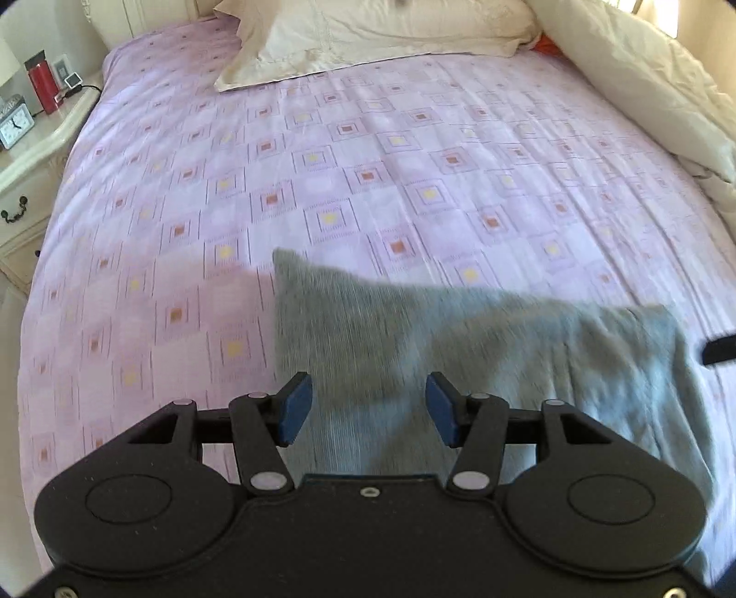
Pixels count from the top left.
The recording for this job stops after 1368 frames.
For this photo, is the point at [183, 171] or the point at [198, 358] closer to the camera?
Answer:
point at [198, 358]
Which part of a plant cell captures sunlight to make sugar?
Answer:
The chloroplast
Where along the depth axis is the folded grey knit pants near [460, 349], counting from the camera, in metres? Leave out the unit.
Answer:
0.193
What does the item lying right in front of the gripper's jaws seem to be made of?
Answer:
Soft grey fabric
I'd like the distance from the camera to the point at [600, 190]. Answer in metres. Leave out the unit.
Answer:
0.296
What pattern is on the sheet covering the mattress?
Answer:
It has a repeating pattern of squares with small brown or yellow squares in their centres.
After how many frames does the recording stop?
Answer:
The recording stops after 1368 frames.
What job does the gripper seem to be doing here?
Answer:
It seems to be folding or handling a piece of clothing laid on a bed.
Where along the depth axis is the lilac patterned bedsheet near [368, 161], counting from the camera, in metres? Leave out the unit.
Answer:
0.292
